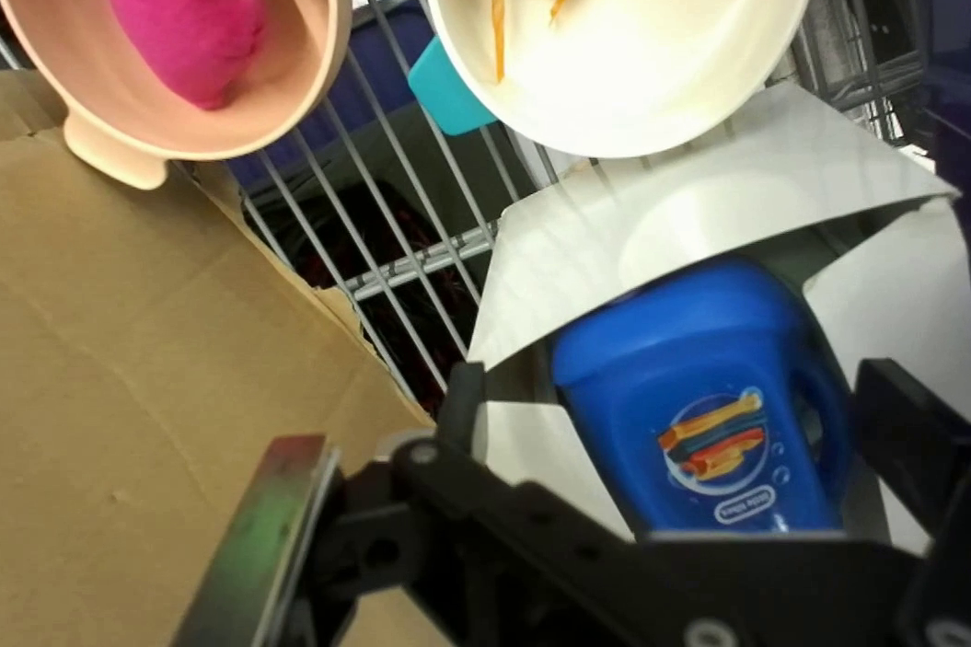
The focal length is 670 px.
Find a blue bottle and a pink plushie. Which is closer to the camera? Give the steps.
Blue bottle: pixel (686, 364), depth ~ 18.2 cm
Pink plushie: pixel (190, 24), depth ~ 23.0 cm
Depths: 18.2 < 23.0
Closer to the camera: blue bottle
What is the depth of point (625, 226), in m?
0.23
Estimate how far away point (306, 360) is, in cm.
31.5
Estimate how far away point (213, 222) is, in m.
0.31
